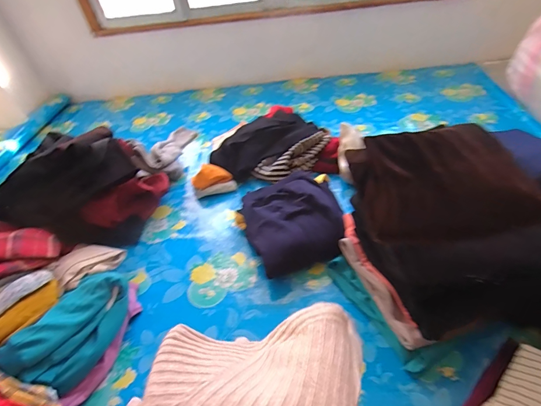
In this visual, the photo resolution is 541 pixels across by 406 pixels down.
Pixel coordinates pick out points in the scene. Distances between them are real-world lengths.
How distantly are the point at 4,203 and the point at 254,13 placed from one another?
126.4 cm

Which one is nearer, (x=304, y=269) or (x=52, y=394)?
(x=52, y=394)

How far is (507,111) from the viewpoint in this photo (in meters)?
1.28

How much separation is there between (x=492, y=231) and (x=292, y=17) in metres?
1.43

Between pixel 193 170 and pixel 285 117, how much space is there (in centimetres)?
42.9

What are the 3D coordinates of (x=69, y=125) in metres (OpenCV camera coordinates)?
(-0.957, -0.373, 1.617)

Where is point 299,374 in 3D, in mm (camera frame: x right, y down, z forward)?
(30, 169, 321)

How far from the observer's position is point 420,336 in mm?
651

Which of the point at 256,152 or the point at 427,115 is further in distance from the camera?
the point at 427,115

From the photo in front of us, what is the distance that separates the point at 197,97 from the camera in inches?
67.72

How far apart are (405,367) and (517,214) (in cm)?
37.6

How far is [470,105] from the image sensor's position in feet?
4.47

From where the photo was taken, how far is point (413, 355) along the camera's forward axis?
66.8 centimetres

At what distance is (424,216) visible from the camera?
21.39 inches

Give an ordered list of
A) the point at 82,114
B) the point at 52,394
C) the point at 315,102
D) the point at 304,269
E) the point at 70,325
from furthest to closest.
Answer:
the point at 82,114, the point at 315,102, the point at 304,269, the point at 70,325, the point at 52,394

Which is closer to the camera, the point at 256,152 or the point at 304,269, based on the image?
the point at 304,269

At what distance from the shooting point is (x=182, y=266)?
952 millimetres

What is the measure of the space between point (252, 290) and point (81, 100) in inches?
58.73

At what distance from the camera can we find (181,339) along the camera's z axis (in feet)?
1.21

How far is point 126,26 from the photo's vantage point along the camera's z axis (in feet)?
4.94

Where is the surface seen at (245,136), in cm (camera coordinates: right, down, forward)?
(-9.2, -24.7, 122.3)

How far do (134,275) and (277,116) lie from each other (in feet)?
2.66

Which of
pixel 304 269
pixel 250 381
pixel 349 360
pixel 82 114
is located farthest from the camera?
pixel 82 114
